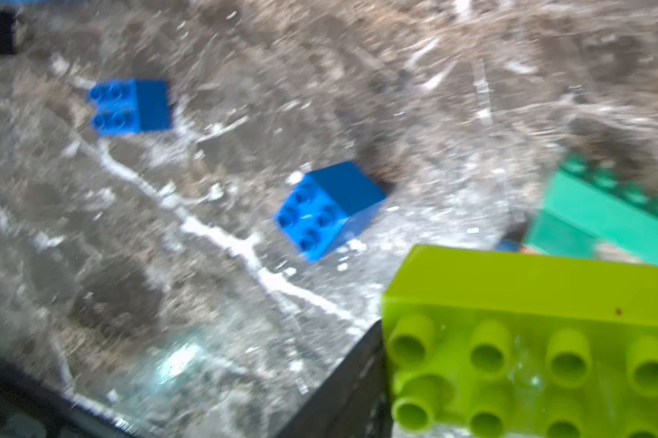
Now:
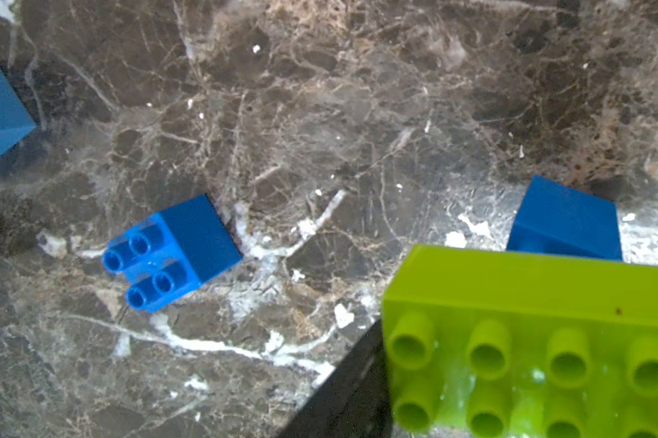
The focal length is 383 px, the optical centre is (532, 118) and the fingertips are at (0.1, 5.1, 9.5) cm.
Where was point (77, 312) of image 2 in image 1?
[54, 112]
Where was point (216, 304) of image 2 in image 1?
[143, 149]
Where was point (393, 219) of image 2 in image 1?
[268, 148]
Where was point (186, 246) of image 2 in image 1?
[141, 105]
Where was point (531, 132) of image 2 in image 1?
[359, 136]
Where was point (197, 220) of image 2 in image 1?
[154, 94]
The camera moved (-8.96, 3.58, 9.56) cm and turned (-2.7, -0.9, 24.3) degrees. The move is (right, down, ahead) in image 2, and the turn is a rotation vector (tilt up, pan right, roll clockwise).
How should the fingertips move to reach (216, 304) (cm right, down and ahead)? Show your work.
In image 1: (143, 149)
Lens distortion: small, but non-square pixels can throw off triangulation
Depth by eye ≈ 17.6 cm
Right of the camera ≈ -14.6 cm
Down from the camera ≈ 8.0 cm
From the fingertips = (right, down, depth) - fingertips = (-14.6, 8.0, 17.6) - (0.1, 5.1, 9.5) = (-14.7, 2.9, 8.1) cm
Would the fingertips close on that exact spot? no
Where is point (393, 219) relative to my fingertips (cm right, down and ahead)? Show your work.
In image 1: (268, 148)
Lens distortion: small
With the camera's turn undone = (268, 148) rotated by (2.7, 0.9, -24.3) degrees = (310, 233)
Parallax in x = 310 - 393 = -83 px
Pixels from centre = 310 - 532 = -222 px
Depth = (focal length × move right - pixels from centre × move ahead) / parallax = (383 × (-8.96) - (-222) × 9.56) / (-83) = (-3431.68 - (-2122.32)) / (-83) = -1309.36 / (-83) = 15.8 cm
Right of the camera ≈ -5.7 cm
Down from the camera ≈ 3.9 cm
From the fingertips = (right, down, depth) - fingertips = (-5.7, 3.9, 15.8) - (0.1, 5.1, 9.5) = (-5.8, -1.2, 6.3) cm
Would the fingertips close on that exact spot? no
